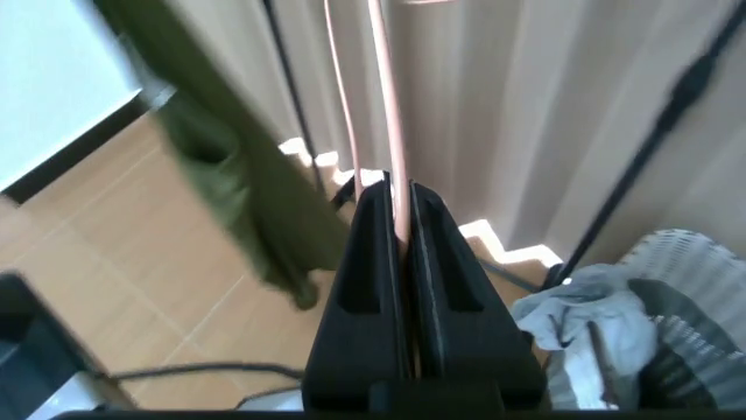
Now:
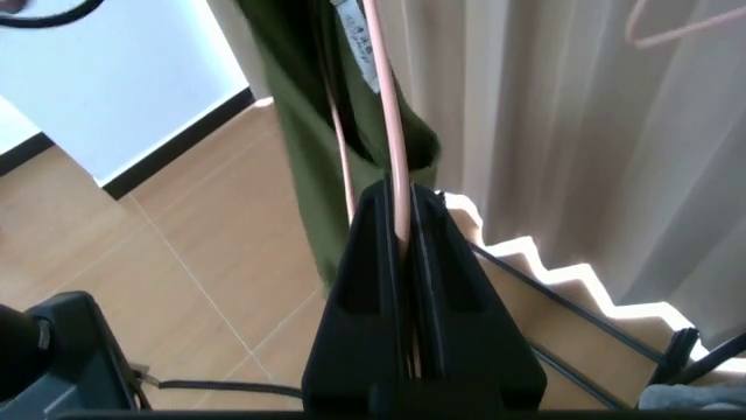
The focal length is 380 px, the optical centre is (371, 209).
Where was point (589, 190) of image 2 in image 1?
[472, 157]
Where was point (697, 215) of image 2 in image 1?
[551, 170]
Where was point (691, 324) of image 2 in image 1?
[560, 260]
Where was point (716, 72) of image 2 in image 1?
[542, 56]
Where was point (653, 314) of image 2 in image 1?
[532, 257]
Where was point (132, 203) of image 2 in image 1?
[39, 208]
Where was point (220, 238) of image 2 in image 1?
[144, 233]
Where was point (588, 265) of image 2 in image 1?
[484, 220]
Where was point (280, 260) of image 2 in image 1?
[209, 248]
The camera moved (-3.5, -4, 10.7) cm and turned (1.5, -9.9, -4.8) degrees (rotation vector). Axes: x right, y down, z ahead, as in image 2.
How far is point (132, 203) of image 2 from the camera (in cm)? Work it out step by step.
Match in image 1: (39, 208)
Lens distortion: small
Without the rotation = (39, 208) rotated by (-1.5, 9.9, 4.8) degrees = (141, 196)
Shift in x = 141 - 132 = 9 px, too small to triangulate
Depth ≈ 163.7 cm
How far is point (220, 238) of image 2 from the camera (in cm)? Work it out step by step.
Match in image 1: (144, 233)
Lens distortion: small
Without the rotation = (144, 233) rotated by (-1.5, 9.9, 4.8) degrees = (224, 226)
Shift in y = 226 - 238 = -12 px
Pixels from centre = 226 - 209 = 17 px
Depth = (focal length · move down - pixels from centre · move ahead) / shift = (380 · (-4) - 17 · 10.7) / (-12) = (-1520 - 181.9) / (-12) = -1701.9 / (-12) = 141.8 cm
